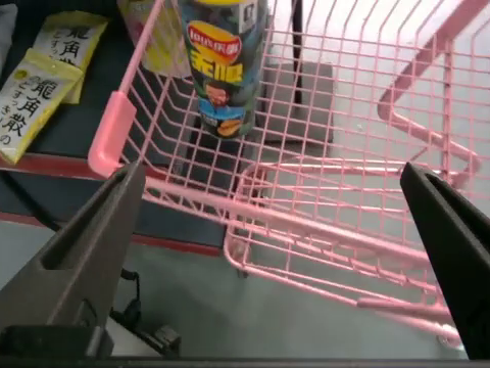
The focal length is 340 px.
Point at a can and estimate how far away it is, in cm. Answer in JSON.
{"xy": [223, 24], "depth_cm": 23.9}
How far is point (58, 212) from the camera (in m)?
0.961
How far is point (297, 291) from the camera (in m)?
0.920
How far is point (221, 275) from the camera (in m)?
0.963
